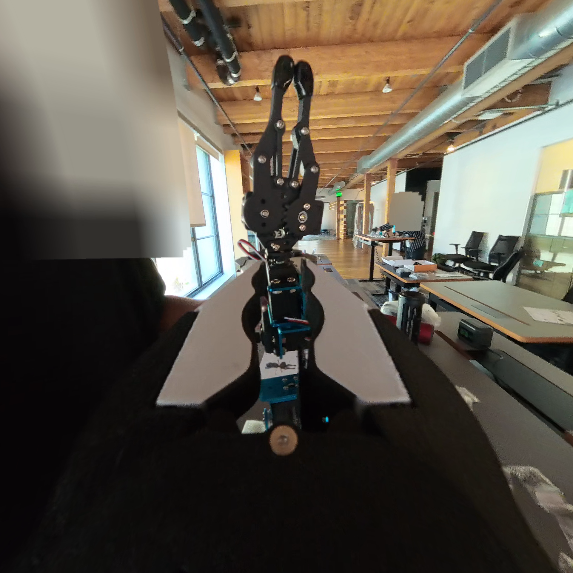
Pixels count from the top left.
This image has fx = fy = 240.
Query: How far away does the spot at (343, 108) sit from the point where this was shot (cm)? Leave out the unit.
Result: 407
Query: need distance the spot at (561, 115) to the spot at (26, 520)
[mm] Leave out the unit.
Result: 6152
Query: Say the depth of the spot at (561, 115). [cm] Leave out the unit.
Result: 360
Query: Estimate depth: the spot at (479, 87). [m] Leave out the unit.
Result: 2.63
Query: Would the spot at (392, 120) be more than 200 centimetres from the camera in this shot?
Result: Yep
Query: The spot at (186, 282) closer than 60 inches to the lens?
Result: Nope
